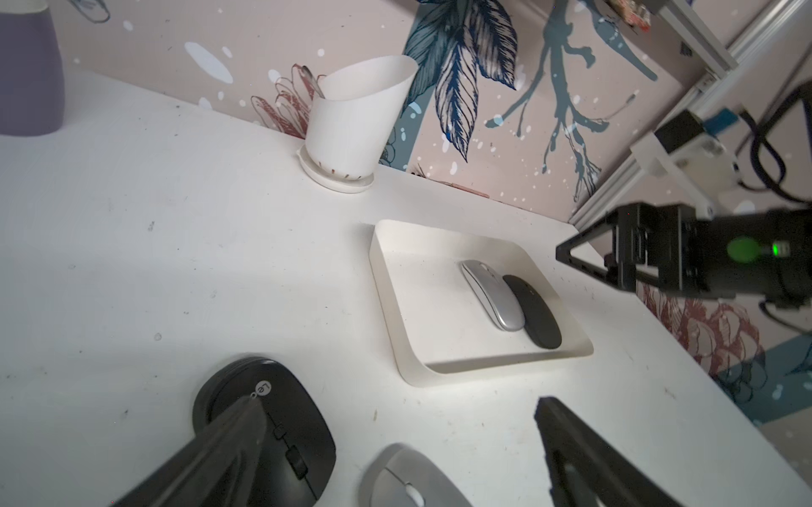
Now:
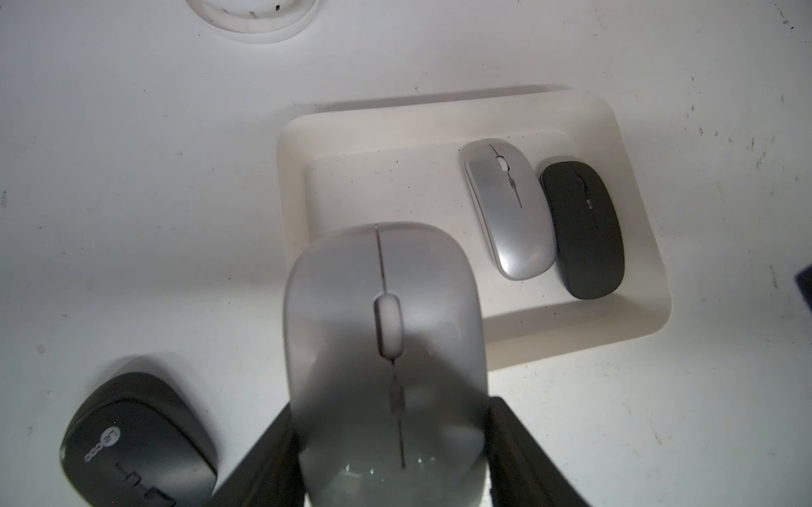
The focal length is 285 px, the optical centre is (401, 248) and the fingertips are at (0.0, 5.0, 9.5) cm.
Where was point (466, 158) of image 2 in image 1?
[463, 264]
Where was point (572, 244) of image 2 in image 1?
[534, 313]
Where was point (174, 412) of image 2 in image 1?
[303, 387]
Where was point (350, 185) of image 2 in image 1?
[401, 267]
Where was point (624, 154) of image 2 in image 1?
[540, 273]
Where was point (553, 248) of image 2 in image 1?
[522, 317]
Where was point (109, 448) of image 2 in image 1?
[262, 397]
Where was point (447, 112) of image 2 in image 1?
[453, 237]
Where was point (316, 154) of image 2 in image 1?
[382, 246]
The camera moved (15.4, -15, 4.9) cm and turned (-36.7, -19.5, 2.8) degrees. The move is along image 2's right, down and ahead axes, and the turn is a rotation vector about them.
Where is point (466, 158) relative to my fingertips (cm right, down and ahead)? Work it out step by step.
Match in image 1: (463, 264)
Lens distortion: small
Corrected for the turn = (463, 264) rotated by (36.7, 19.5, -2.8) degrees = (606, 33)
Disparity in x = 606 - 466 = 140 px
Pixels from centre = 606 - 401 = 205 px
Depth = (focal length * move right - pixels from centre * move ahead) / disparity = (285 * 15.4 - 205 * 4.9) / 140 = (4389 - 1004.5) / 140 = 3384.5 / 140 = 24.2 cm
Right of the camera ~ 5.5 cm
Down from the camera ~ -7.2 cm
Offset = (right, down, depth) - fingertips = (5.5, -7.2, 24.2) - (0.0, 5.0, 9.5) = (5.5, -12.2, 14.7) cm
Is that point where the fingertips would close? no
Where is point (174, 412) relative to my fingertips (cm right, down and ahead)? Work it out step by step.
Match in image 1: (303, 387)
Lens distortion: small
Corrected for the turn = (303, 387) rotated by (36.7, 19.5, -2.8) degrees = (412, 192)
Disparity in x = 412 - 174 = 238 px
Pixels from centre = 412 - 401 = 11 px
Depth = (focal length * move right - pixels from centre * move ahead) / disparity = (285 * 15.4 - 11 * 4.9) / 238 = (4389 - 53.9) / 238 = 4335.1 / 238 = 18.2 cm
Right of the camera ~ -14.6 cm
Down from the camera ~ 9.9 cm
Offset = (right, down, depth) - fingertips = (-14.6, 9.9, 18.2) - (0.0, 5.0, 9.5) = (-14.6, 4.9, 8.7) cm
Is that point where the fingertips would close? no
